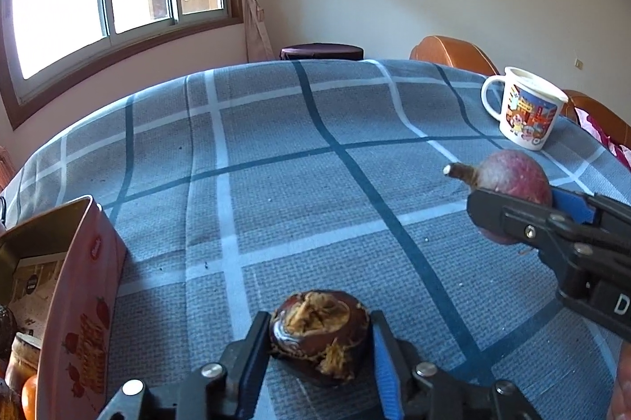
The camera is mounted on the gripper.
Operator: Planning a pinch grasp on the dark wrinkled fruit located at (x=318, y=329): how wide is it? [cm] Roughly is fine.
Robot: 4 cm
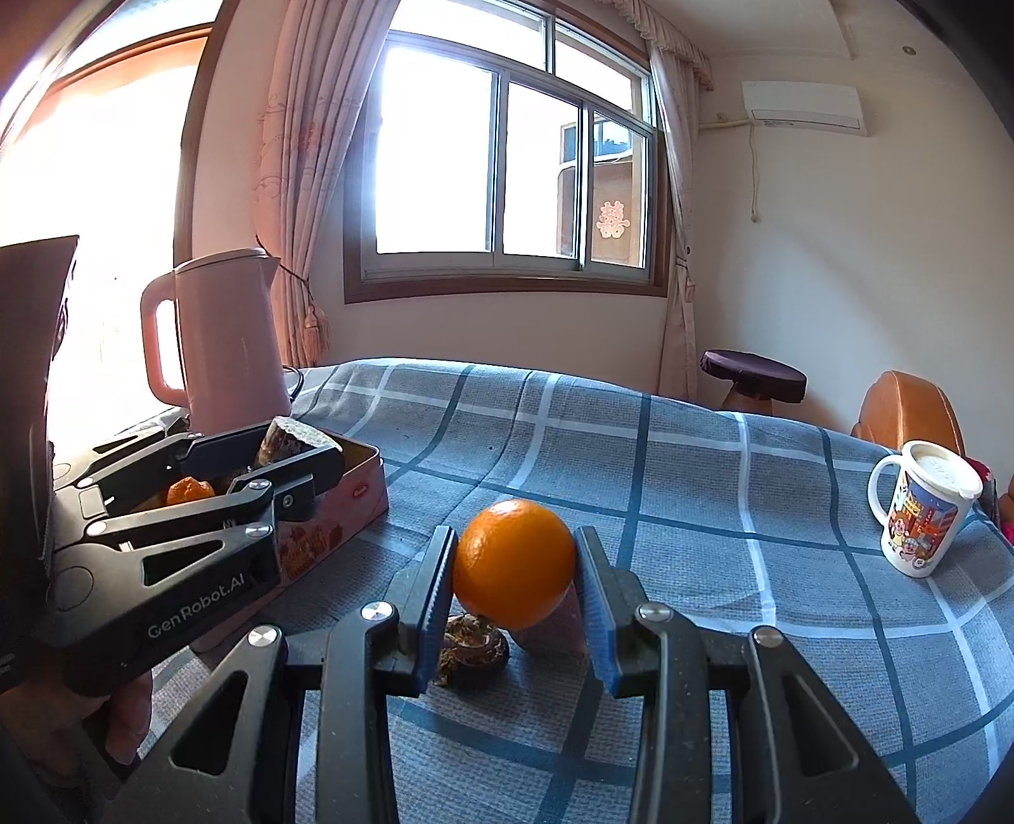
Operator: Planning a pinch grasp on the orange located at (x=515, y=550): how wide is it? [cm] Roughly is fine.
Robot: 3 cm
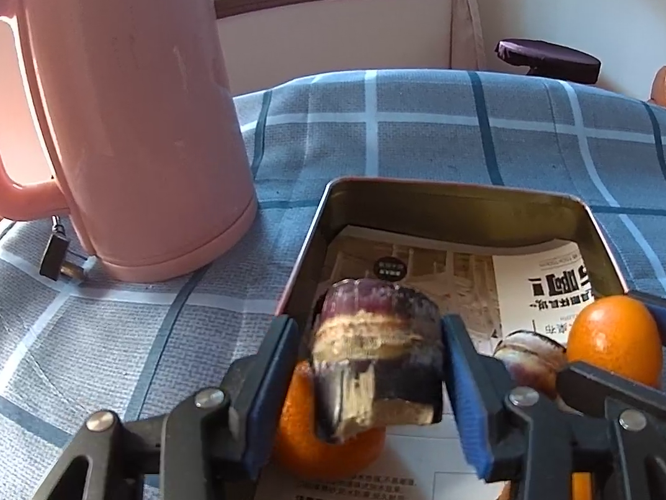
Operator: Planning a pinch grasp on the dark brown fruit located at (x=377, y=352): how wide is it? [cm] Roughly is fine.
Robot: 4 cm
